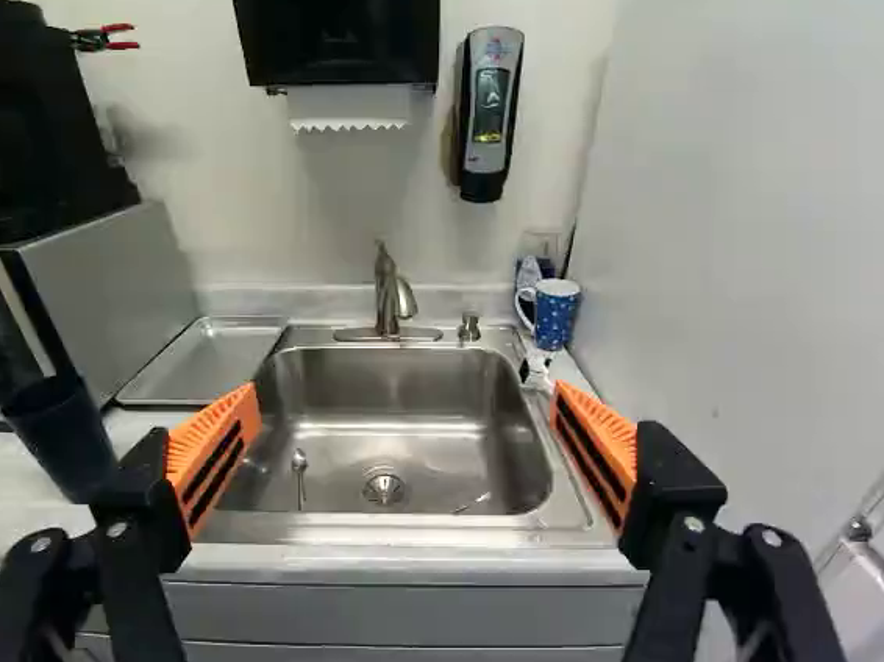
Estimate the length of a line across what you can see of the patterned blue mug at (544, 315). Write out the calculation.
True size ≈ 14.8 cm
Edges: (538, 346), (553, 280)
Size in the image = √((553 - 538)² + (346 - 280)²) = 68 px
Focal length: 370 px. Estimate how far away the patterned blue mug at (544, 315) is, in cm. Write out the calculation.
Distance = focal length × true size / size in the image = 370 × 14.8 / 68 = 80.5 cm
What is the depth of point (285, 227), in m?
0.895
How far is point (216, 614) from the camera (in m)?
0.494
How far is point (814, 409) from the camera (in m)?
0.313
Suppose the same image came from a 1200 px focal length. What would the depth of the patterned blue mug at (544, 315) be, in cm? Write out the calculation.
Distance = focal length × true size / size in the image = 1200 × 14.8 / 68 = 261.2 cm
